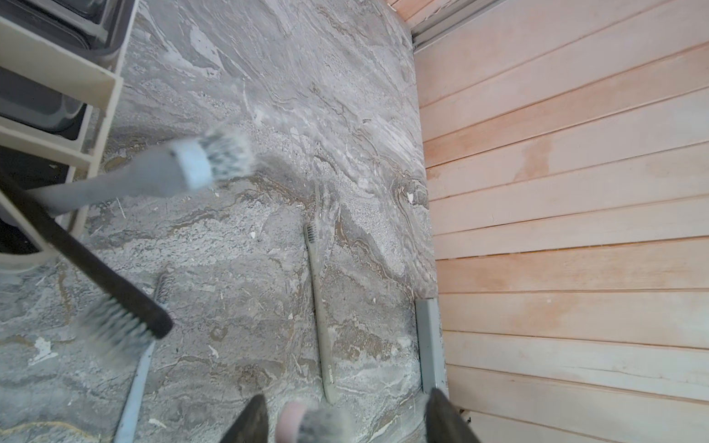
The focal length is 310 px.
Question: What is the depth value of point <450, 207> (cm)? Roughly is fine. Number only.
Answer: 63

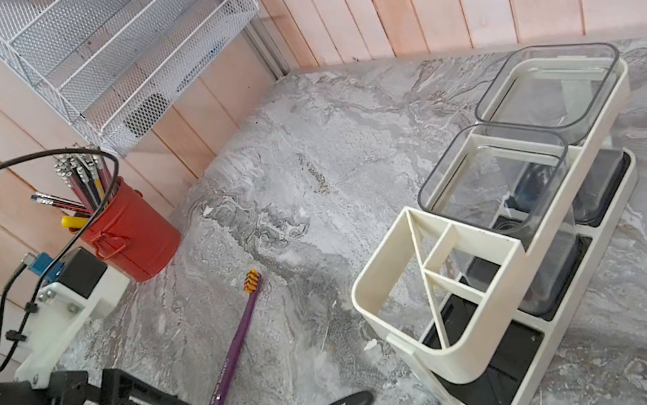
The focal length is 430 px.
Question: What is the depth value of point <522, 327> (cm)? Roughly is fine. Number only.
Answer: 30

